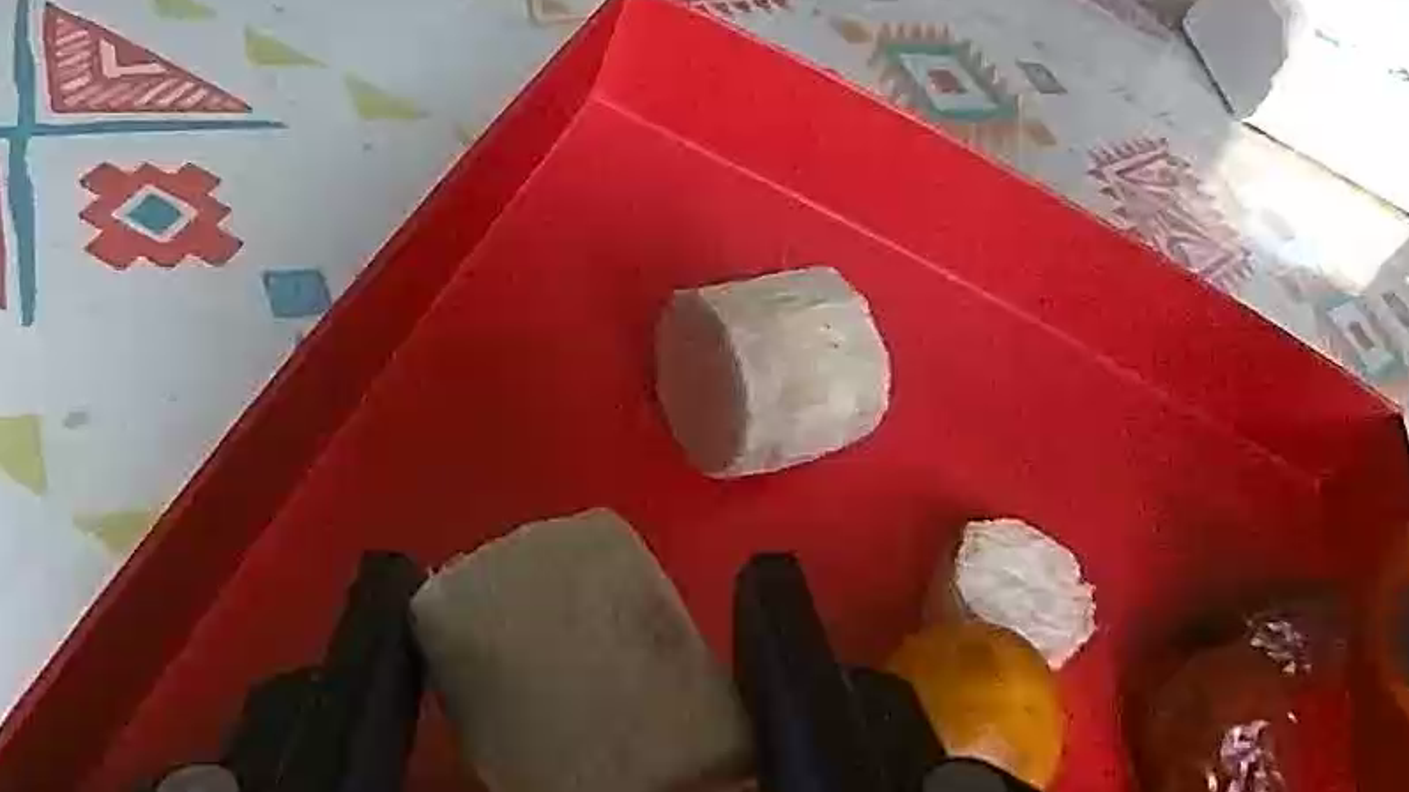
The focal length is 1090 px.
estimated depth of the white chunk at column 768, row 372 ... 17.4 centimeters
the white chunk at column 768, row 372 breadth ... 4.0 centimeters
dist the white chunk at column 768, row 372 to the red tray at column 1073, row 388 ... 10.9 centimeters
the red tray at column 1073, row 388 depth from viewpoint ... 24.0 centimeters
